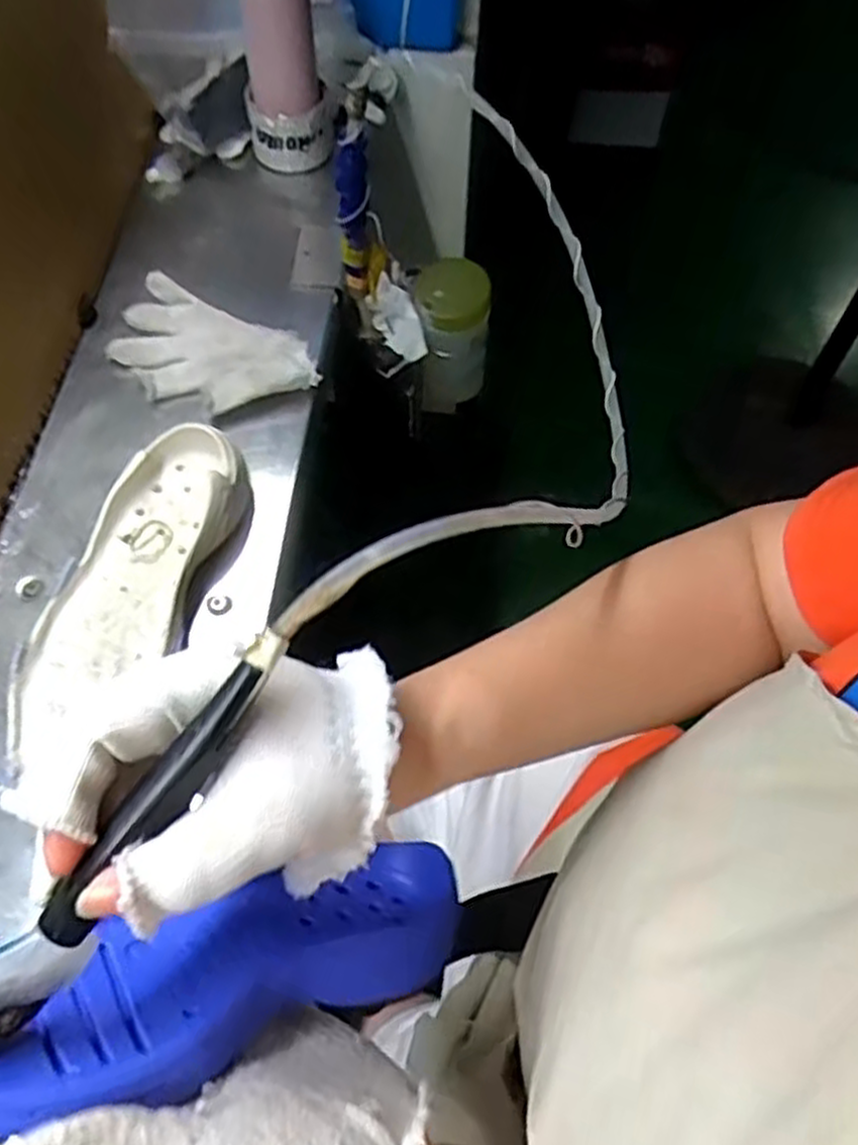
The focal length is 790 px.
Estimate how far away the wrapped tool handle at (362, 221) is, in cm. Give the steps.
Edges: (343, 134), (372, 292)
True span ≈ 13.8 cm
Span in the image = √((372 − 343)² + (292 − 134)²) = 161 px
Distance = focal length × true span ÷ span in the image = 790 × 13.8 ÷ 161 = 67.7 cm
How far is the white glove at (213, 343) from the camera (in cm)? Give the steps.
Edges: (127, 308), (307, 390)
True span ≈ 16.8 cm
Span in the image = √((307 − 127)² + (390 − 308)²) = 198 px
Distance = focal length × true span ÷ span in the image = 790 × 16.8 ÷ 198 = 67.0 cm
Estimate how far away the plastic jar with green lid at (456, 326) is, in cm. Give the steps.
Edges: (443, 258), (455, 412)
True span ≈ 16.6 cm
Span in the image = √((455 − 443)² + (412 − 258)²) = 154 px
Distance = focal length × true span ÷ span in the image = 790 × 16.6 ÷ 154 = 85.2 cm
